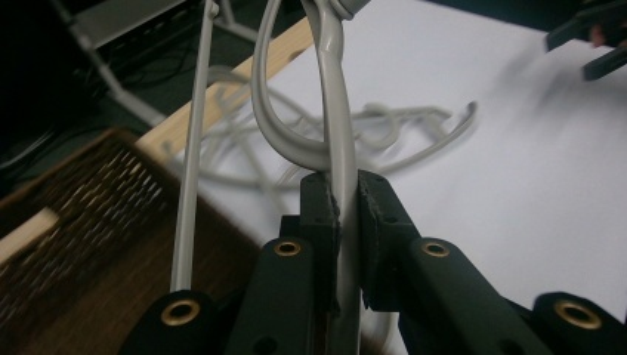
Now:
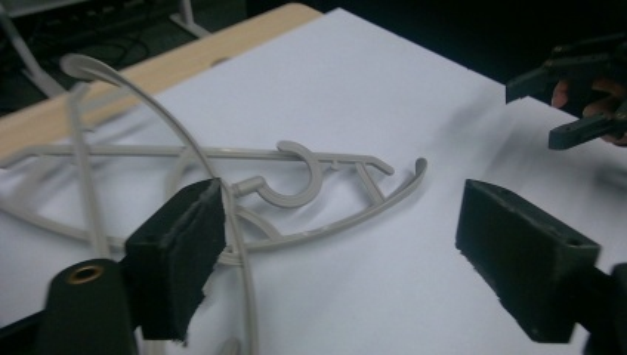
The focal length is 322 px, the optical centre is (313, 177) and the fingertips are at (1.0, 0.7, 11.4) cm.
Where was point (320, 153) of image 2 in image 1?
[395, 108]
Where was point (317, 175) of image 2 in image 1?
[395, 124]
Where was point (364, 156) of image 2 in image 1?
[428, 107]
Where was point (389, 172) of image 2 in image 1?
[448, 116]
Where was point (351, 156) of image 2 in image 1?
[418, 108]
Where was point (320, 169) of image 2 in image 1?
[396, 120]
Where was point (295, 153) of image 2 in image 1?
[376, 112]
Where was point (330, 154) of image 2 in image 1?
[403, 109]
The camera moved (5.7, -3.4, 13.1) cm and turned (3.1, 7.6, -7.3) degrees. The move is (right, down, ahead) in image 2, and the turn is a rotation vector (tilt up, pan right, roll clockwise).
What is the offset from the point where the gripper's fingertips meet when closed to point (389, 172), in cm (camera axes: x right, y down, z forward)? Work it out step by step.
Match in image 1: (448, 116)
Lens distortion: small
Without the rotation = (448, 116) rotated by (-3.1, -7.6, 7.3) degrees = (405, 150)
Parallax in y = 150 - 172 = -22 px
Pixels from centre = 150 - 177 = -27 px
Depth = (focal length * move down - pixels from centre * move ahead) / parallax = (322 * (-3.4) - (-27) * 13.1) / (-22) = (-1094.8 - (-353.7)) / (-22) = -741.1 / (-22) = 33.7 cm
Right of the camera = (x - centre x) * depth / focal length = (389 - 313) * 33.7 / 322 = 8.0 cm
Down from the camera = (y - centre y) * depth / focal length = (172 - 177) * 33.7 / 322 = -0.5 cm
Offset = (right, down, depth) - fingertips = (8.0, -0.5, 33.7) - (1.0, 0.7, 11.4) = (7.0, -1.2, 22.3) cm
Would closing now pinch that exact spot? no
